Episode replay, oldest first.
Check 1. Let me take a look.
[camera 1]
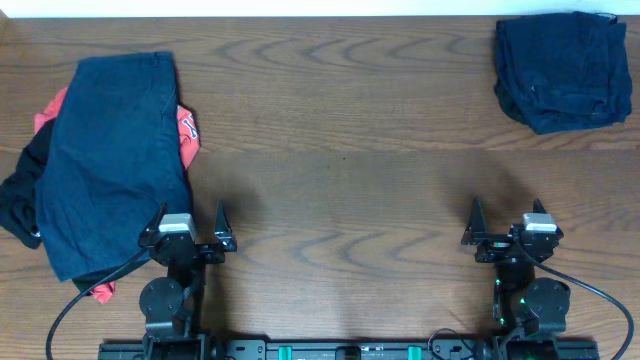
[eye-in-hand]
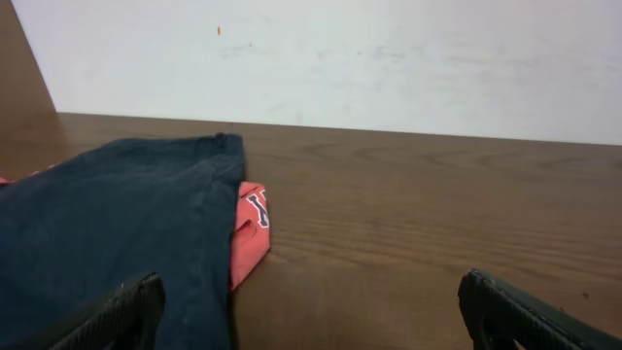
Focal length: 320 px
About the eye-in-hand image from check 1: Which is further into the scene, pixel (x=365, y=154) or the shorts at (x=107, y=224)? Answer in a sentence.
Pixel (x=365, y=154) lies farther out.
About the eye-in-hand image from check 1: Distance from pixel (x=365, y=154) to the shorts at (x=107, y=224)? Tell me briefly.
Approximately 0.374 metres.
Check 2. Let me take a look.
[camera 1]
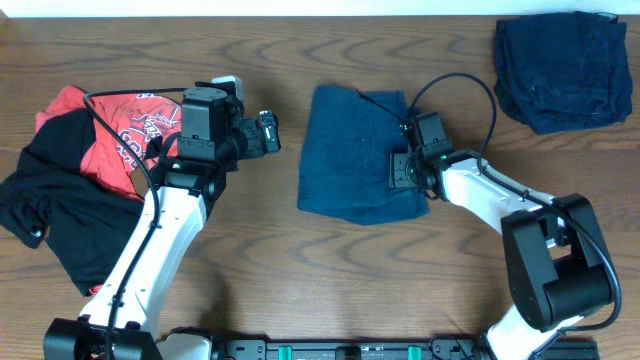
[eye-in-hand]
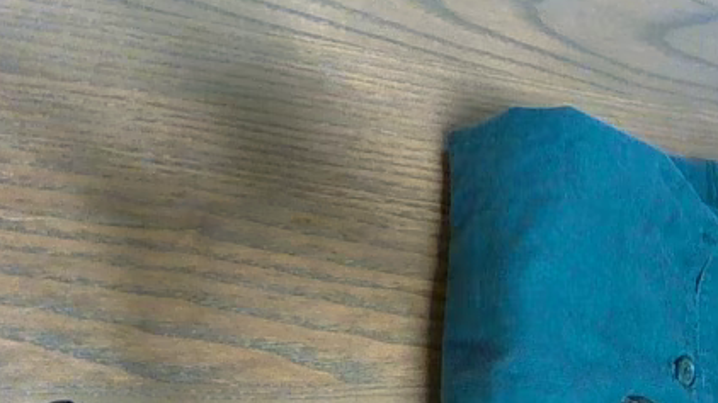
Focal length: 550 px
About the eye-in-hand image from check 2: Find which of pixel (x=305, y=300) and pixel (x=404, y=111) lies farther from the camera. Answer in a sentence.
Pixel (x=404, y=111) is the farther one.
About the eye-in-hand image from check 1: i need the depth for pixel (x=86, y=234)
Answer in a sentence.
Pixel (x=86, y=234) sits about 0.286 metres away.
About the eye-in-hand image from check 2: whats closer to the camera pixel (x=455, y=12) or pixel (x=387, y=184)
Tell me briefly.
Looks like pixel (x=387, y=184).
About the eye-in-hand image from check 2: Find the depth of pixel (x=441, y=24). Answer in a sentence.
That's 0.355 metres.
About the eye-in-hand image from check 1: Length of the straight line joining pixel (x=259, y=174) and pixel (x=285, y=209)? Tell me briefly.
Straight line: 0.092 metres.
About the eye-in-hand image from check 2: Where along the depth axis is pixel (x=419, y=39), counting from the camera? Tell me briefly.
0.346 metres.
